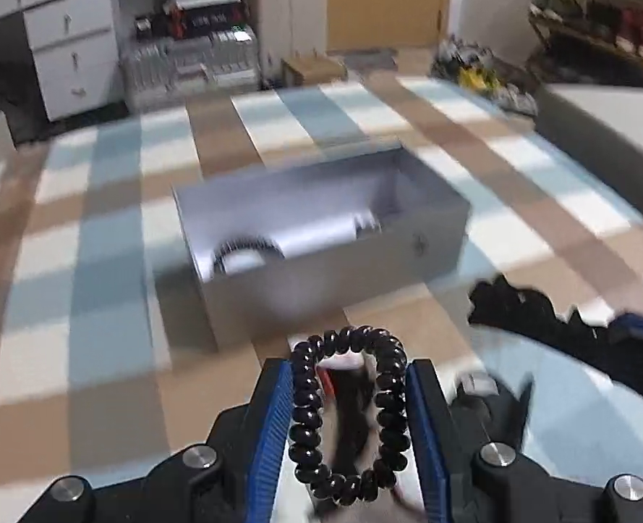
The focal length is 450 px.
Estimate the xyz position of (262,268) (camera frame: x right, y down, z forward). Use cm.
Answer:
(-3.2, 0.4, 23.9)

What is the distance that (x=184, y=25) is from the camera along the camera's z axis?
4.138 ft

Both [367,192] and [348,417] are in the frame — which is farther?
[367,192]

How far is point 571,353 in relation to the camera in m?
0.130

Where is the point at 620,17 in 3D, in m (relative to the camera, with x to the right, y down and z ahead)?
(1.008, -0.844, 1.102)

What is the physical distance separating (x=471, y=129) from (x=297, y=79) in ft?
3.698

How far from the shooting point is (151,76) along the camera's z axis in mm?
1312

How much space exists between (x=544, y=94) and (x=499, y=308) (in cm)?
52.3

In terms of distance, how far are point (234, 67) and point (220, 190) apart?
126.8cm

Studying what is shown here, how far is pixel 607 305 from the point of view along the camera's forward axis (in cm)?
29.3

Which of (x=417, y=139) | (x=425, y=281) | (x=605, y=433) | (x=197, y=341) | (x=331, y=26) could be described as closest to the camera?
(x=605, y=433)

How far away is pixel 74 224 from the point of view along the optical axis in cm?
37.5

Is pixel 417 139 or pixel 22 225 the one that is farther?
pixel 417 139

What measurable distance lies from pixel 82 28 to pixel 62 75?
19.9cm

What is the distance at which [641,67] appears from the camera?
3.532ft

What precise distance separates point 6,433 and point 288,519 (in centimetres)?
18.6

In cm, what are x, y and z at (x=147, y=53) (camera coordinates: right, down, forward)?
(-57.5, -67.0, 126.1)

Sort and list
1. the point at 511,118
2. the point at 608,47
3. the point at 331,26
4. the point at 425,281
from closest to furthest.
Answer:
the point at 425,281 < the point at 511,118 < the point at 608,47 < the point at 331,26

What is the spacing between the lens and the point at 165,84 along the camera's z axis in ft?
4.413

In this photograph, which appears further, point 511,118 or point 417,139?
point 511,118

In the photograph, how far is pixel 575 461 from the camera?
0.667 feet

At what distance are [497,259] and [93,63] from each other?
1648 mm

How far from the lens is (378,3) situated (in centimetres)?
209.0
